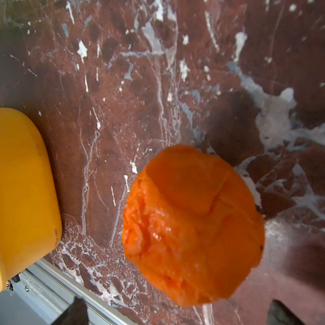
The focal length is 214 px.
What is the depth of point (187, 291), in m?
0.076
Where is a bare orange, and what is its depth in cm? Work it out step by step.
Pixel: (193, 225)
Edges: (136, 177), (248, 275)
Apparent size = sqrt((248 - 136)^2 + (275 - 177)^2) = 149 px
True size ≈ 5.4 cm
Depth = focal length * true size / apparent size = 214 * 5.4 / 149 = 7.8 cm
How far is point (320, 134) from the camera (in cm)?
8.6
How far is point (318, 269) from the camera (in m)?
0.101
